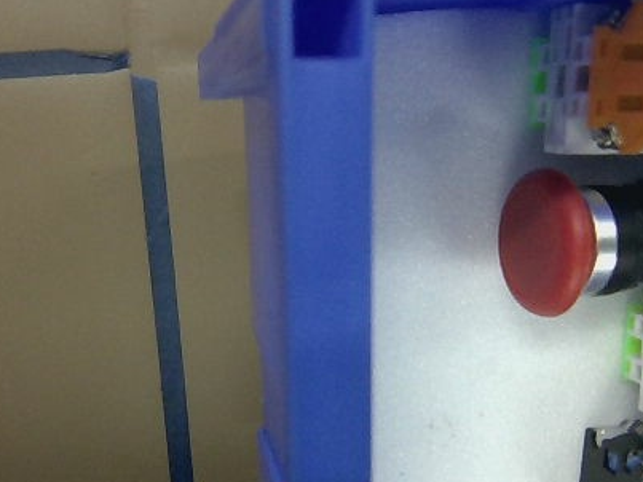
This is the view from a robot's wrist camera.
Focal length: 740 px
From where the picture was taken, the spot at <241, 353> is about 31 cm away.
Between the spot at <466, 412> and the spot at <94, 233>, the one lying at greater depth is the spot at <94, 233>.
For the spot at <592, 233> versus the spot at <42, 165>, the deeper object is the spot at <42, 165>.
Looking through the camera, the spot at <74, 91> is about 29 cm away.
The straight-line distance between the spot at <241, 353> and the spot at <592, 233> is 16 cm.
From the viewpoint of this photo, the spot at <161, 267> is 30 cm away.
